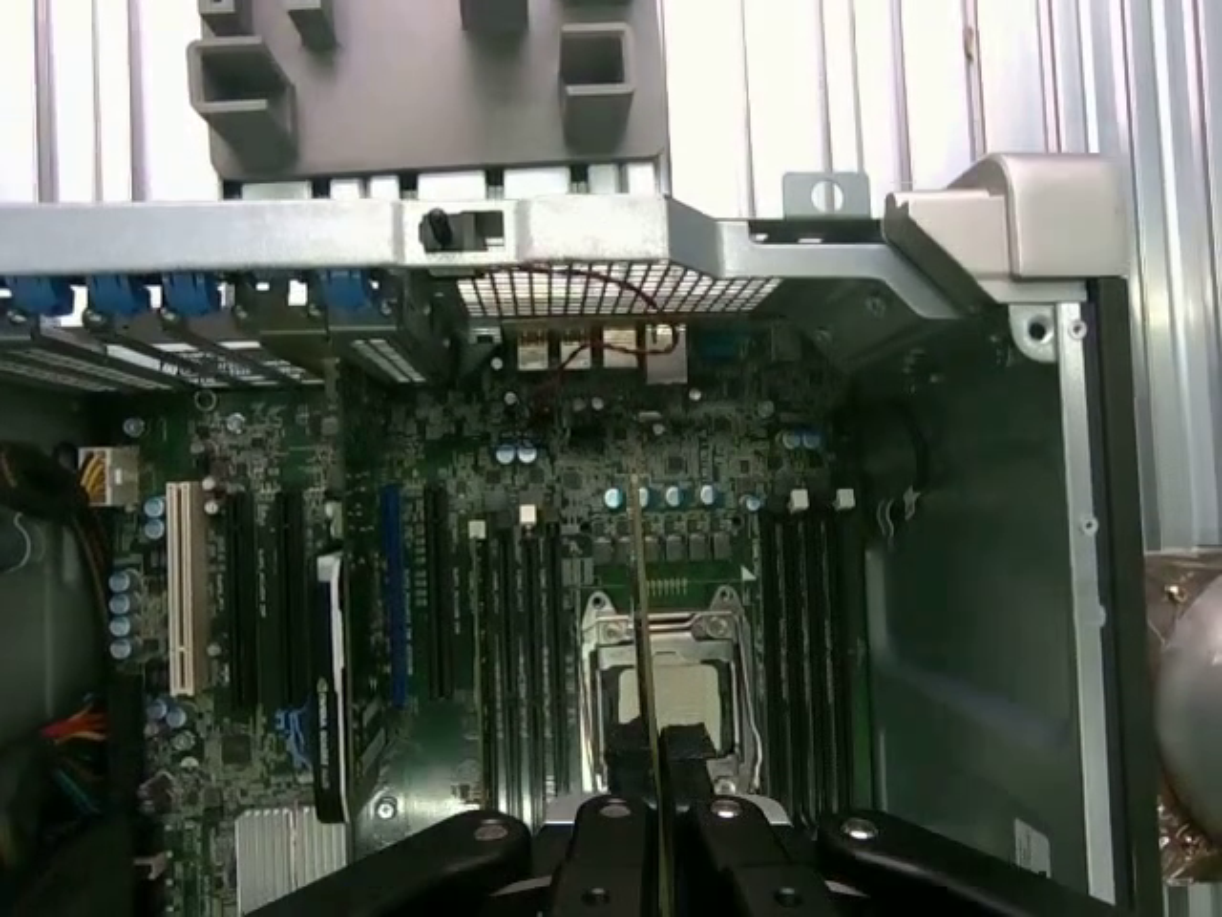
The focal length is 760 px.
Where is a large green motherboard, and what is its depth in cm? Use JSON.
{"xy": [468, 505], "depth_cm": 32.4}
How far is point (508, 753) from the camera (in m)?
0.320
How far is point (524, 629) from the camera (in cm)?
32.2
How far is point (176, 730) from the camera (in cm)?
31.1
